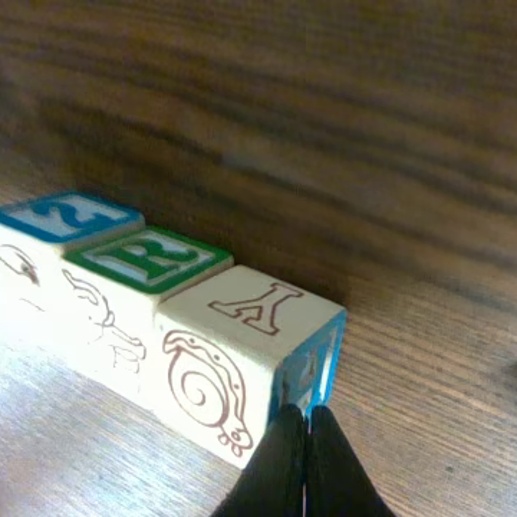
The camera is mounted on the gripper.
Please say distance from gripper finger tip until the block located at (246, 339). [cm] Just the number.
2.2
